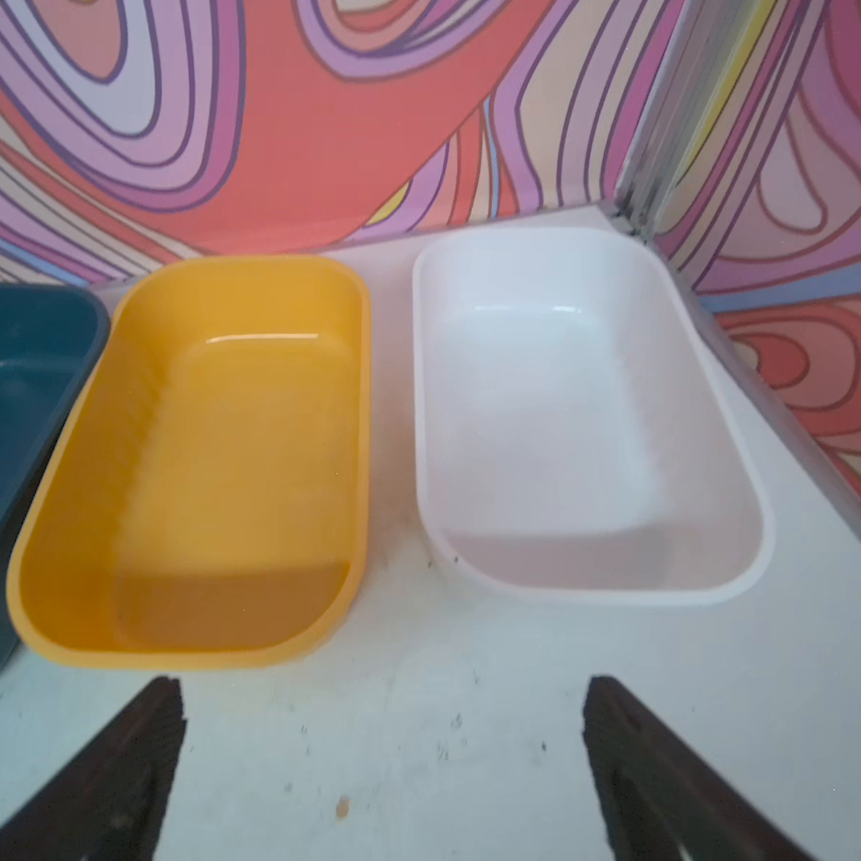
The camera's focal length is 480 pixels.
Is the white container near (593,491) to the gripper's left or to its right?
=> right
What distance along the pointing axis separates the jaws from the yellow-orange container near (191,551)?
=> 6.4 inches
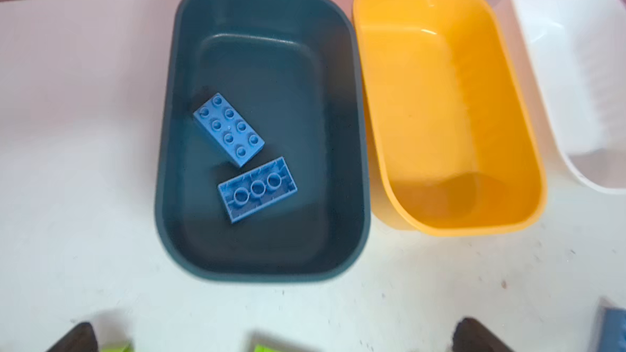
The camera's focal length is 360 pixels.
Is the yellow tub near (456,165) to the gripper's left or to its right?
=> right
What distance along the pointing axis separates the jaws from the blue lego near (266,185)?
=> 8.1 inches
